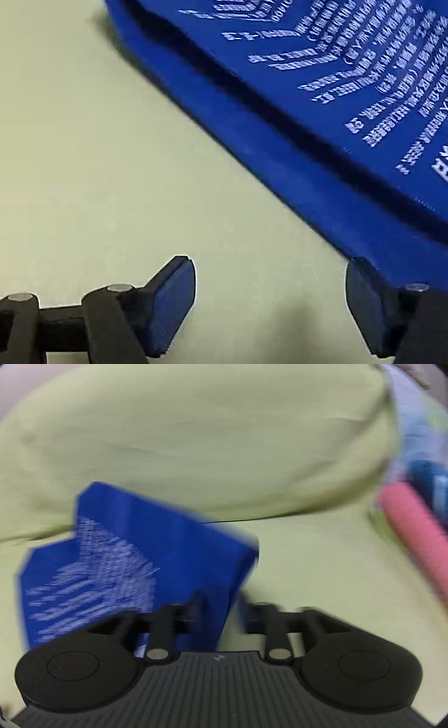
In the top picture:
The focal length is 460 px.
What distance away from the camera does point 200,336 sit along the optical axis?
0.635 ft

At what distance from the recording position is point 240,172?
0.279 metres

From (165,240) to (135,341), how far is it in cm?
14.9

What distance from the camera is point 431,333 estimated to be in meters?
0.078

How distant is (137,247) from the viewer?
0.225 m

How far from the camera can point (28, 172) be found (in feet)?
0.767

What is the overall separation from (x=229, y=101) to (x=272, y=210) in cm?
8.2

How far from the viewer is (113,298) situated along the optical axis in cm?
10.1

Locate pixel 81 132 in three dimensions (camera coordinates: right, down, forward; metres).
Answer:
(-0.088, -0.029, 0.267)

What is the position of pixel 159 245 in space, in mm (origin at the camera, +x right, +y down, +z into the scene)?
(-33, 33, 229)

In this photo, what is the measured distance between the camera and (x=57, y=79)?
0.967ft

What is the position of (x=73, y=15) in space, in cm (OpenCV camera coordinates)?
(-13.4, -14.2, 36.0)

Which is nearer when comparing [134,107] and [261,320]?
[261,320]

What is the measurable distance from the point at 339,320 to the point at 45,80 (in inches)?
9.49

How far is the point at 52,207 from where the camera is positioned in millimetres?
226

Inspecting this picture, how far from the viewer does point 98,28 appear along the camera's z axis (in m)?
0.355

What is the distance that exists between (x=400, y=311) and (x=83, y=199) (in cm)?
18.2

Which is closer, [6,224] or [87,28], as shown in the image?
[6,224]

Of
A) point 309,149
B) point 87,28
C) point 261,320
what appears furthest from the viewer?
point 87,28

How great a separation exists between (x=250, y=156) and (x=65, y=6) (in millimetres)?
232

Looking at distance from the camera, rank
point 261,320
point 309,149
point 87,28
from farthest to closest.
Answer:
point 87,28 → point 309,149 → point 261,320

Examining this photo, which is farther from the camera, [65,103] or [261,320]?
[65,103]
